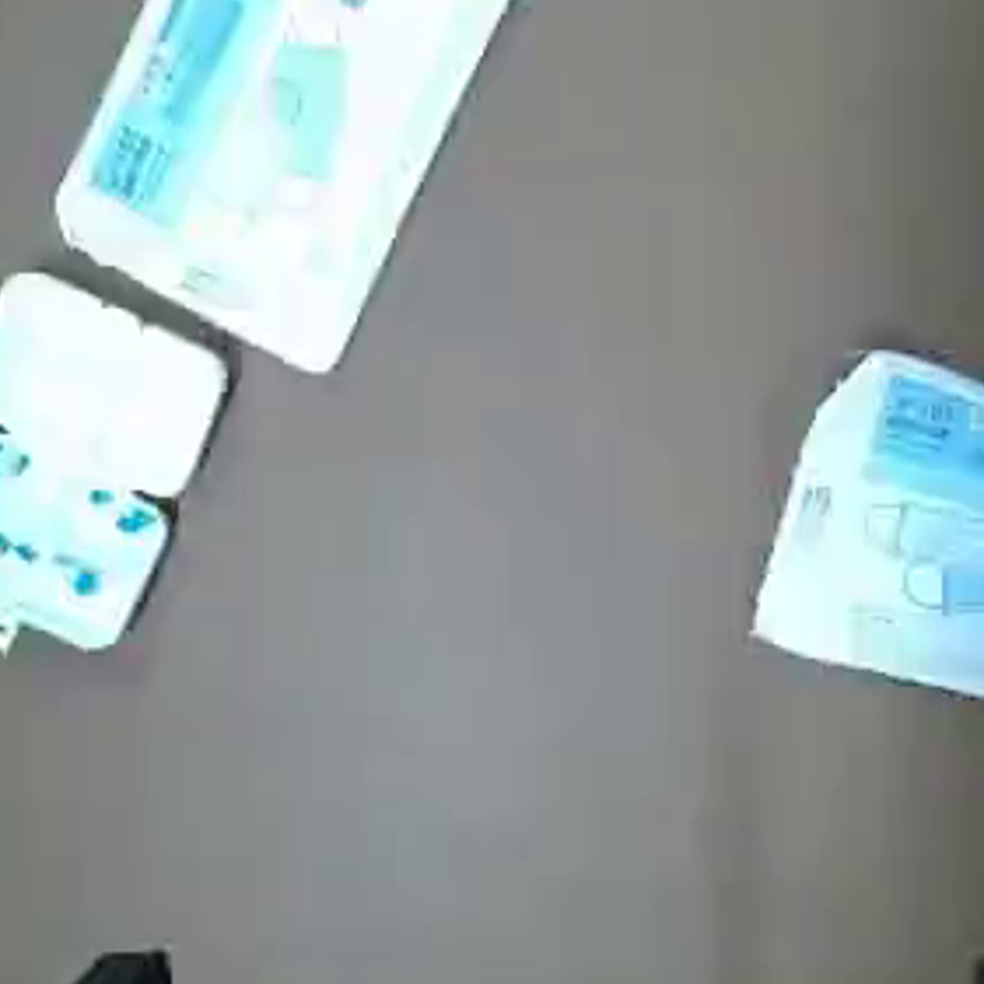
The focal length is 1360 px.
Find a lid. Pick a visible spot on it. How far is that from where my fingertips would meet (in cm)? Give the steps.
Where the fingertips would meet: at (582, 978), depth ≈ 15.6 cm
Lid: at (82, 379), depth ≈ 62.8 cm
Forward = object depth - fingertip depth = 62.8 - 15.6 = 47.2 cm
Right of the fingertips ≈ -25.7 cm
Down from the fingertips ≈ -12.4 cm
Distance = √(forward² + right² + down²) = √(47.2² + (-25.7)² + (-12.4)²) = 55.2 cm
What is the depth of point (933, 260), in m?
0.621
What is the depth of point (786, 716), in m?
0.652
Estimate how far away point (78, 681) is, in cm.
66.0
